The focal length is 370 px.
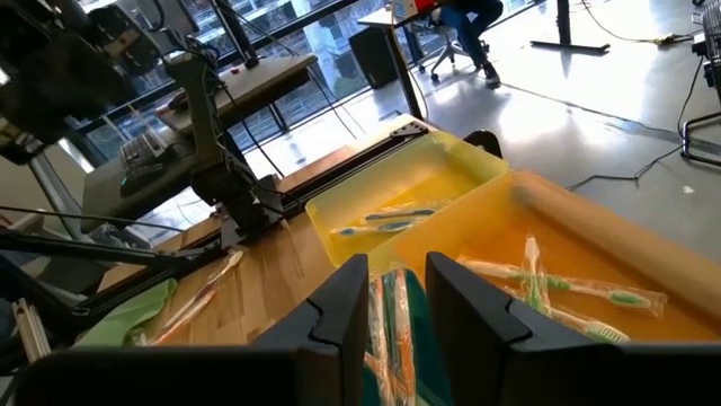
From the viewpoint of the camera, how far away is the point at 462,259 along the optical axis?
17.42 inches

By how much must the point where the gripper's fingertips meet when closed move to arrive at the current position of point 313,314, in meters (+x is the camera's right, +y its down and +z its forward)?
(-0.021, 0.002, -0.042)

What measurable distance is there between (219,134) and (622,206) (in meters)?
1.576

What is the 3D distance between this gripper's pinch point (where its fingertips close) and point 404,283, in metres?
0.264

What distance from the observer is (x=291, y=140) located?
340.3 centimetres

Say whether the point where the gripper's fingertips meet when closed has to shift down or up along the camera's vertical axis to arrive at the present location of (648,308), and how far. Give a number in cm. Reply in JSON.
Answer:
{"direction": "down", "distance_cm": 7.4}

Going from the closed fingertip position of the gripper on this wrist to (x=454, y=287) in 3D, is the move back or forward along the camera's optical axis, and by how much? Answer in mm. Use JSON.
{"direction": "back", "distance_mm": 29}

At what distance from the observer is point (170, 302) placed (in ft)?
1.996

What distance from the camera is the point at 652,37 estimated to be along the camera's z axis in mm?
2456

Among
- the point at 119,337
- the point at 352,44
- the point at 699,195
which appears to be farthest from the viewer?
the point at 352,44

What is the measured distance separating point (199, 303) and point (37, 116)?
1.128 ft

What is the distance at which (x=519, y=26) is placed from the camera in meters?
3.548

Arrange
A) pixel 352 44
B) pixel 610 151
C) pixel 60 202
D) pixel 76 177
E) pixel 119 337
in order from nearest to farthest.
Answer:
1. pixel 119 337
2. pixel 60 202
3. pixel 610 151
4. pixel 76 177
5. pixel 352 44

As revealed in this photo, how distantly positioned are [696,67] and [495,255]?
249.5 cm

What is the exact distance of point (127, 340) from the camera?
56.7cm

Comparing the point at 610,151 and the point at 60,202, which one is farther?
the point at 610,151

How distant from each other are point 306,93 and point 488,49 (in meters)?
1.735

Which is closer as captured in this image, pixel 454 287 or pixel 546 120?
pixel 454 287

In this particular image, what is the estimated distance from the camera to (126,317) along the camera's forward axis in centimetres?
60.5

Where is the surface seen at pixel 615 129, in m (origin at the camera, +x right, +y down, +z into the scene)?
(1.300, -0.385, 1.897)

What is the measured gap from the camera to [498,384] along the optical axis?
0.201 ft

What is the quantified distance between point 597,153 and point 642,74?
2.772ft

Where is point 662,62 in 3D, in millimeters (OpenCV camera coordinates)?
(1802, -854, 2206)

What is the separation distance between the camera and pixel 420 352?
332 millimetres

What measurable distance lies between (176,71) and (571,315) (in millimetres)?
662

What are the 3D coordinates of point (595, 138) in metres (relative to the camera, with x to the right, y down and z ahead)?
(1.196, -0.338, 1.905)

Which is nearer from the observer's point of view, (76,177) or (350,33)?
(76,177)
